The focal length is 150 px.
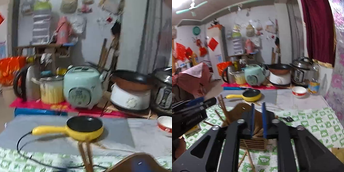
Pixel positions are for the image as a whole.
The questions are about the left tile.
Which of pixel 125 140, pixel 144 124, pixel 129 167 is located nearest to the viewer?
pixel 129 167

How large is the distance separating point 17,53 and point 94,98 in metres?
1.906

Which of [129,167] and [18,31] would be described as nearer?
[129,167]

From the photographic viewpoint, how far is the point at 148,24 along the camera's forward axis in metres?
1.953

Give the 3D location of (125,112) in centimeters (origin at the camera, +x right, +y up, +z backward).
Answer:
(21.3, -14.3, -77.7)

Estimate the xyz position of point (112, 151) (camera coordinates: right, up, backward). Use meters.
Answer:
(0.092, -0.231, -0.481)

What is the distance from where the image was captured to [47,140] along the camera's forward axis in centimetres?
53.5

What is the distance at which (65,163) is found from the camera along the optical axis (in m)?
0.410

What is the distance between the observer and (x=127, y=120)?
2.333 ft

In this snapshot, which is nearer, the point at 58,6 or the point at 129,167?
the point at 129,167

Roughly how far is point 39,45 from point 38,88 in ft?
3.846

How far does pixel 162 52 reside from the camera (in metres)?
2.076

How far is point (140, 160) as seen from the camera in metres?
0.182

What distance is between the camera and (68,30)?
1883 mm

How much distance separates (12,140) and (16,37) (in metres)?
2.125

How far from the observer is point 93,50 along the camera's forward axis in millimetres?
2289

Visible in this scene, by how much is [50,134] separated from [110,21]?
6.566ft
